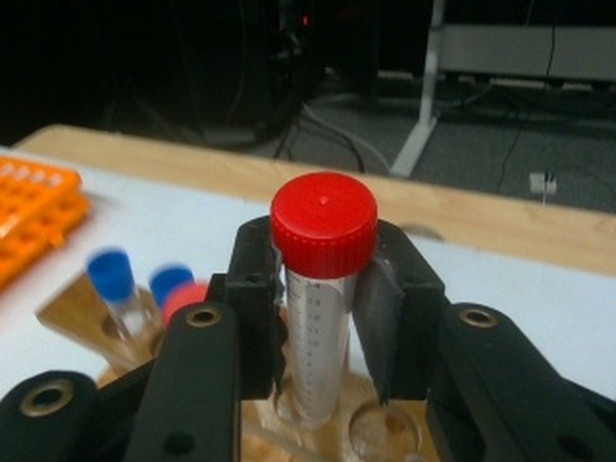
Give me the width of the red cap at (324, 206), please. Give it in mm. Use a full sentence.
The red cap at (324, 206) has a width of 19 millimeters.
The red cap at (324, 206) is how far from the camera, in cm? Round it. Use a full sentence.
In this image, the depth of the red cap at (324, 206) is roughly 8 centimeters.
